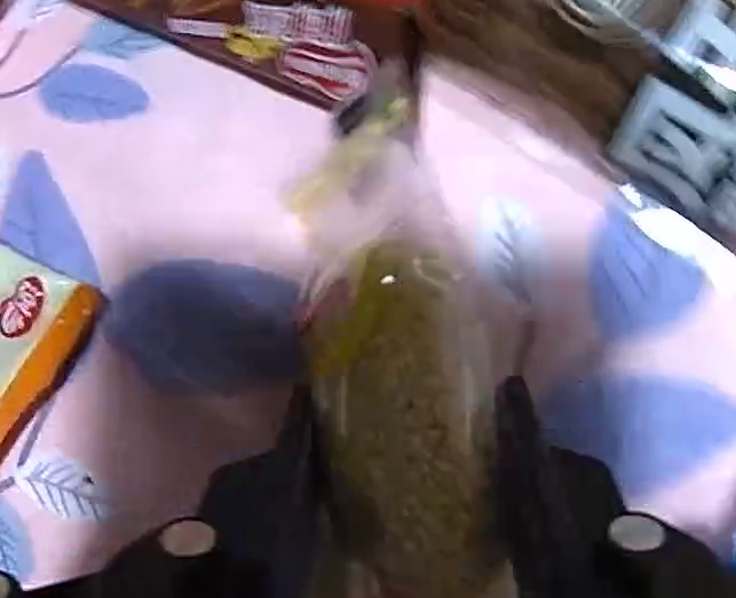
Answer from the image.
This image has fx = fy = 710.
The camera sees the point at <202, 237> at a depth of 14.3 cm.
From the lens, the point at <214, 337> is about 13.7 cm away.
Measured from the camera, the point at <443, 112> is 14.5 cm away.
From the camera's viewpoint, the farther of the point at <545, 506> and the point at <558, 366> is the point at <558, 366>.
